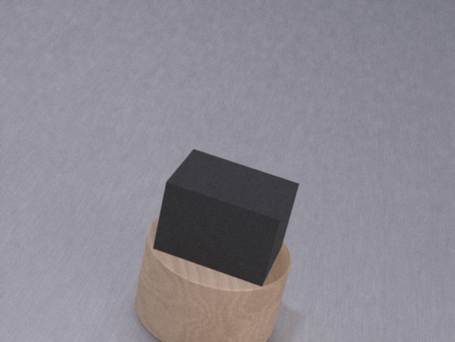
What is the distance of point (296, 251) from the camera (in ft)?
1.238

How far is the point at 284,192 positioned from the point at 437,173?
194mm

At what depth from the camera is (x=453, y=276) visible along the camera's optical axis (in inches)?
15.21

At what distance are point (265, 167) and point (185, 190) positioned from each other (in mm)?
151

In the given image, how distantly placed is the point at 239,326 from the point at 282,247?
3.5 centimetres

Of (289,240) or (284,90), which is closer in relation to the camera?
(289,240)

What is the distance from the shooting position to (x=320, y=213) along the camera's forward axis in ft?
1.346

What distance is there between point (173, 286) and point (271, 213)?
0.042 metres

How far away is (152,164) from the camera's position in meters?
0.418

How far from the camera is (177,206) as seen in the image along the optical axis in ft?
0.967

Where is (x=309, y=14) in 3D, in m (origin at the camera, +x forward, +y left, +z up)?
(0.669, -0.061, 0.116)

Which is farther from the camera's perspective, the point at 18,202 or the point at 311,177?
the point at 311,177

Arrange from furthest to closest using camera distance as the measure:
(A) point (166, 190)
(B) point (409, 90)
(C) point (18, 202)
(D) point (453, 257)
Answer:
1. (B) point (409, 90)
2. (D) point (453, 257)
3. (C) point (18, 202)
4. (A) point (166, 190)

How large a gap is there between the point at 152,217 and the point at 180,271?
0.084 metres

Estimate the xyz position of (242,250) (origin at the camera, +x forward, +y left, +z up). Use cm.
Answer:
(29.4, -0.5, -2.6)

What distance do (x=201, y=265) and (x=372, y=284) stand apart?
0.096 meters

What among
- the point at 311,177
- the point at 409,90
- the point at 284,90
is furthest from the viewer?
the point at 409,90

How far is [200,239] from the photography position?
0.976ft

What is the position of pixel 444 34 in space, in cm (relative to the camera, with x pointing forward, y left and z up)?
(69.6, -16.8, 10.5)

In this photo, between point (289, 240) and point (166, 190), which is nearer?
point (166, 190)

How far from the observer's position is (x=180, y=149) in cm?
43.7

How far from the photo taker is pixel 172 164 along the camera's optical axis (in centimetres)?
42.2

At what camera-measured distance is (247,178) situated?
306mm
